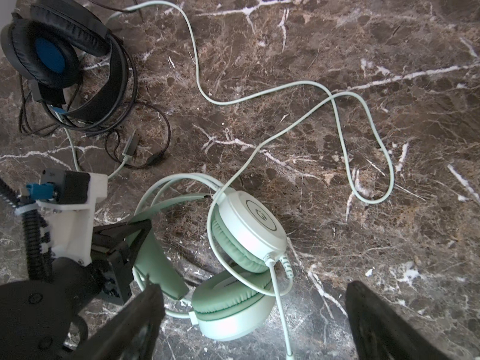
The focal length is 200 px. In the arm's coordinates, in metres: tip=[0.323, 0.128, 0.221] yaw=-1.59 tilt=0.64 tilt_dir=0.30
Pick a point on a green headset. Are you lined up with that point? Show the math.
Green headset: at (233, 301)
Where the gripper would land if it went straight down: (280, 245)
Error right in the picture: about -0.049 m
Error up in the picture: about -0.052 m
Picture right, in the arm's axes = (cos(yaw), sin(yaw)) = (cos(-1.59), sin(-1.59)) = (-0.019, -1.000)
Picture up, in the arm's axes = (-sin(yaw), cos(yaw)) = (1.000, -0.019)
Move = error right * picture right + error up * picture up = -0.049 * (-0.019, -1.000) + (-0.052) * (1.000, -0.019) = (-0.051, 0.050) m
Goal = tip + move = (0.323, 0.128) + (-0.051, 0.050) = (0.272, 0.178) m
Distance to move = sqrt((-0.051)^2 + 0.050^2) = 0.071 m
Lined up (within 0.02 m)? 0.071 >= 0.02, so no
